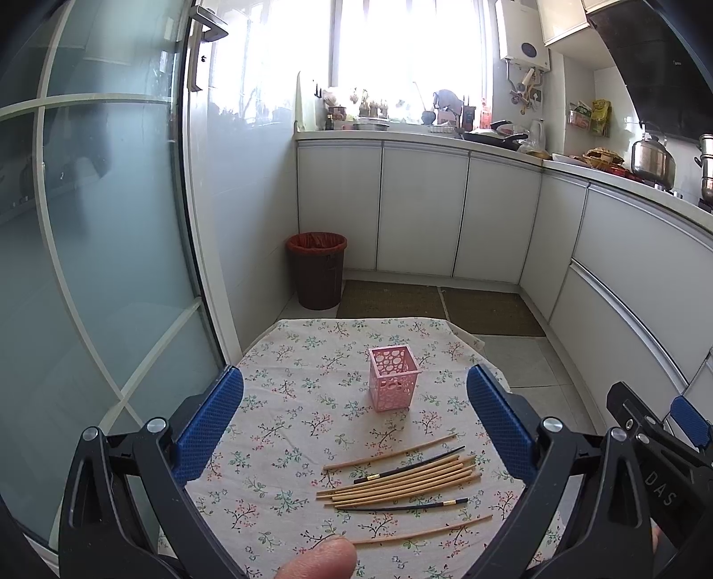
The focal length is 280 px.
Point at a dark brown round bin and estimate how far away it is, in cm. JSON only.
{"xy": [317, 270], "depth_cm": 113.5}
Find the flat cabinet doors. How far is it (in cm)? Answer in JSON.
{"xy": [421, 209], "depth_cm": 123.0}
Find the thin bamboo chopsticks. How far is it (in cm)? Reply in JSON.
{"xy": [401, 483], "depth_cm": 34.6}
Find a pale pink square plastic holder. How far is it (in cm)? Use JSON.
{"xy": [393, 377], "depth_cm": 43.8}
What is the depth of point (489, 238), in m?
1.248
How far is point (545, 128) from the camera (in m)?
1.252
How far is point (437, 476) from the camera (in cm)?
35.2
